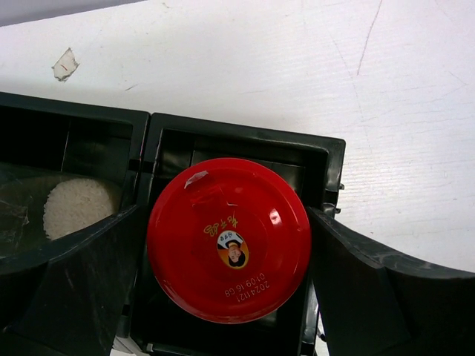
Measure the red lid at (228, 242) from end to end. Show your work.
True size ≈ 6.8 cm
Edges: (228, 159), (228, 322)
Size in pixels = 322 − 159 = 163 px
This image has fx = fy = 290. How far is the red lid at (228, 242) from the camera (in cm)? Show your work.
Depth = focal length × true size / size in pixels = 290 × 6.8 / 163 = 12.1 cm
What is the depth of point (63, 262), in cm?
8.3
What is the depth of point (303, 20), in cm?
25.4
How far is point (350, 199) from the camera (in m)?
0.24
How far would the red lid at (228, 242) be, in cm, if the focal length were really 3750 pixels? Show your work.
Depth = focal length × true size / size in pixels = 3750 × 6.8 / 163 = 156.4 cm
